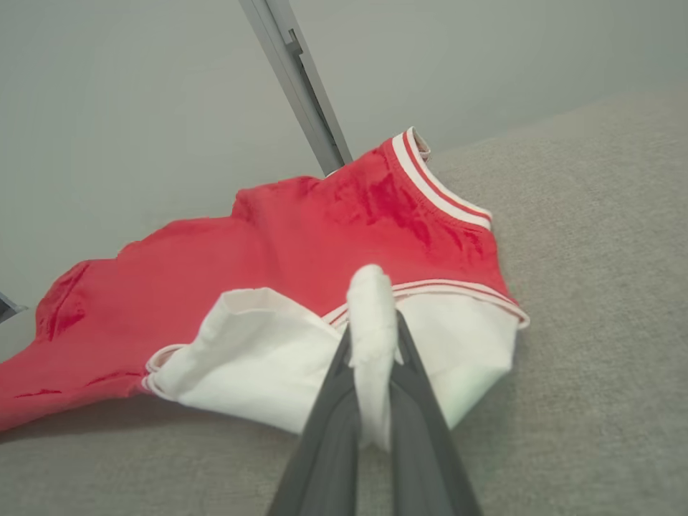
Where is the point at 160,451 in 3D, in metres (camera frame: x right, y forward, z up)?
(-0.091, 0.173, -0.096)

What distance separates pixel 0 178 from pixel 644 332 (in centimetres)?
109.8

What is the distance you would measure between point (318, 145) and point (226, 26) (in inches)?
8.93

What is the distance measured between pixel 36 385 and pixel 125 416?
106 mm

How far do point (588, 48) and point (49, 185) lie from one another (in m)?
1.056

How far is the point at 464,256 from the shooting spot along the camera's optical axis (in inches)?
7.70

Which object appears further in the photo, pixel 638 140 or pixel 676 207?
pixel 638 140

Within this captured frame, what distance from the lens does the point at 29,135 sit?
0.731 meters

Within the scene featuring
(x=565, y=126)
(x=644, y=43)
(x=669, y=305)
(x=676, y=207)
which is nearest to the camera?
(x=669, y=305)

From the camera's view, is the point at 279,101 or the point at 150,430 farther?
the point at 279,101

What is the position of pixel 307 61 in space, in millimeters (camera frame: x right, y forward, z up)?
(-58, 608, 321)

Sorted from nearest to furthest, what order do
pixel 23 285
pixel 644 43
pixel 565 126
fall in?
pixel 565 126
pixel 644 43
pixel 23 285

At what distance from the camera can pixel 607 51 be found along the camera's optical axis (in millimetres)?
542

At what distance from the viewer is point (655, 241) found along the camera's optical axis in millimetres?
159

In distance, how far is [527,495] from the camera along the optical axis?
10.3cm

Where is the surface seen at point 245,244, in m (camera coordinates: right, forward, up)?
(-0.083, 0.307, 0.011)

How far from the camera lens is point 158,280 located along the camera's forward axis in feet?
1.034

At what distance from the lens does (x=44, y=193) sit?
80.7cm

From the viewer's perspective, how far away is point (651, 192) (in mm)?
187

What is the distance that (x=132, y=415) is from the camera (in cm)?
20.4

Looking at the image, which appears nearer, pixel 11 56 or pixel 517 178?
pixel 517 178

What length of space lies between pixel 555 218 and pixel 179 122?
68.6 cm

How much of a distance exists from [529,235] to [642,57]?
1.938ft
